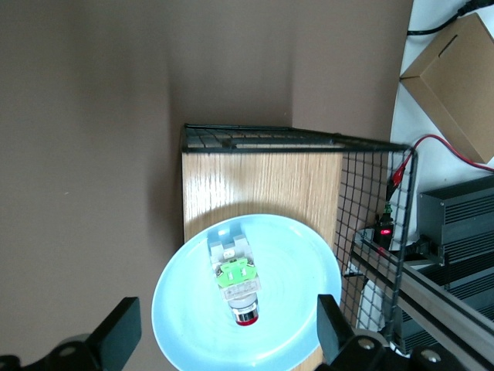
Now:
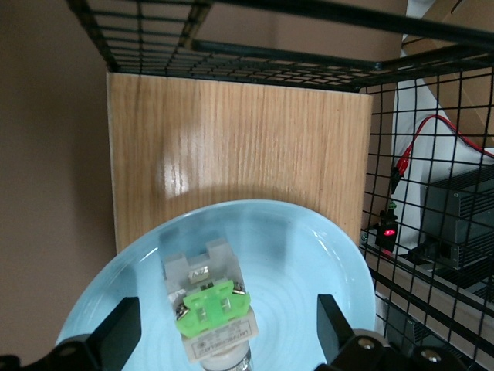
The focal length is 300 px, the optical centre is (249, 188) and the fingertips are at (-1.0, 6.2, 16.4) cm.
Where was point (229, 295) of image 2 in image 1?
[245, 266]
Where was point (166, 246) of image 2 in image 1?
[211, 238]
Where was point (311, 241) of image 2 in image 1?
[299, 239]
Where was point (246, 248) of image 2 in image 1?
[257, 240]
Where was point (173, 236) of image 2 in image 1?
[215, 233]
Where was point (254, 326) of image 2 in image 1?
[259, 285]
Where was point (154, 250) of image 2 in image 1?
[205, 240]
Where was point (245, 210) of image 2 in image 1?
[257, 219]
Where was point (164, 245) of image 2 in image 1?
[210, 237]
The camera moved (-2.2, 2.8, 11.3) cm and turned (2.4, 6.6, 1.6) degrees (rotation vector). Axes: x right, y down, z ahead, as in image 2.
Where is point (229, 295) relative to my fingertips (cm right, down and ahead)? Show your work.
In image 1: (245, 266)
Lens distortion: small
With the camera's turn undone = (245, 266) rotated by (-2.4, -6.6, -1.6) degrees = (212, 281)
Parallax in x = 212 - 229 = -17 px
Pixels from centre = 212 - 249 = -37 px
Depth = (focal length * move right - pixels from centre * move ahead) / parallax = (300 * (-2.2) - (-37) * 11.3) / (-17) = (-660 - (-418.1)) / (-17) = -241.9 / (-17) = 14.2 cm
Right of the camera = (x - centre x) * depth / focal length = (229 - 249) * 14.2 / 300 = -0.9 cm
Down from the camera = (y - centre y) * depth / focal length = (295 - 188) * 14.2 / 300 = 5.1 cm
From the fingertips = (right, down, depth) - fingertips = (-0.9, 5.1, 14.2) - (-1.0, 6.2, 16.4) = (0.1, -1.1, -2.2) cm
Between the fingers? maybe
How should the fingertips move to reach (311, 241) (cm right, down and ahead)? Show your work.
In image 1: (299, 239)
Lens distortion: small
With the camera's turn undone = (299, 239) rotated by (-2.4, -6.6, -1.6) degrees = (266, 250)
Parallax in x = 266 - 311 = -45 px
Pixels from centre = 266 - 249 = 17 px
Depth = (focal length * move right - pixels from centre * move ahead) / parallax = (300 * (-2.2) - 17 * 11.3) / (-45) = (-660 - 192.1) / (-45) = -852.1 / (-45) = 18.9 cm
Right of the camera = (x - centre x) * depth / focal length = (311 - 249) * 18.9 / 300 = 3.9 cm
Down from the camera = (y - centre y) * depth / focal length = (241 - 188) * 18.9 / 300 = 3.3 cm
From the fingertips = (right, down, depth) - fingertips = (3.9, 3.3, 18.9) - (-1.0, 6.2, 16.4) = (4.9, -2.9, 2.5) cm
Between the fingers? no
